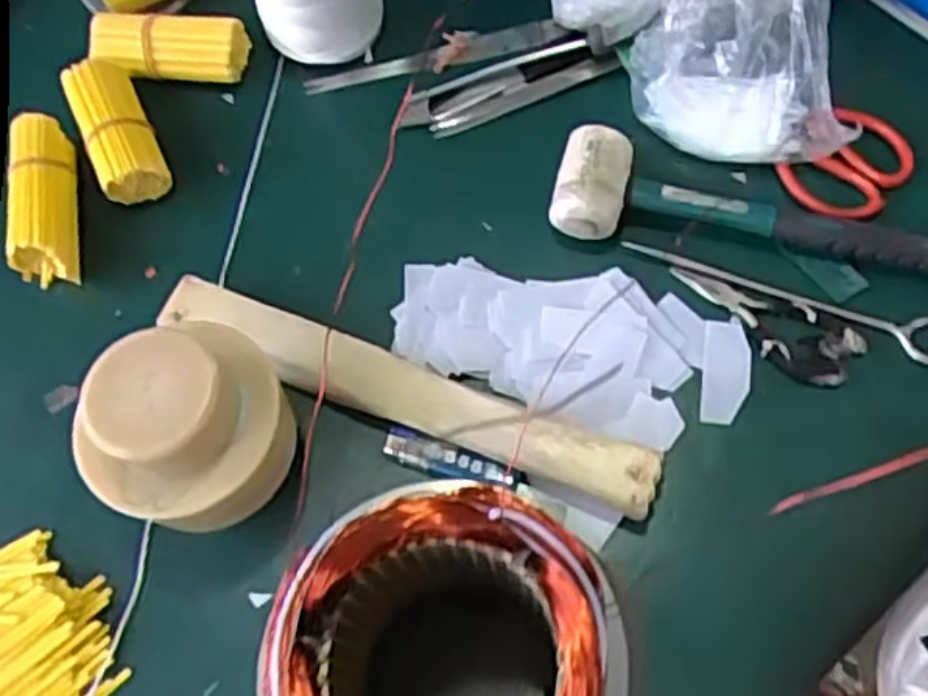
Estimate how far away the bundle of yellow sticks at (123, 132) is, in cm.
65.5
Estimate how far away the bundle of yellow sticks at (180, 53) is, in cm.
68.4
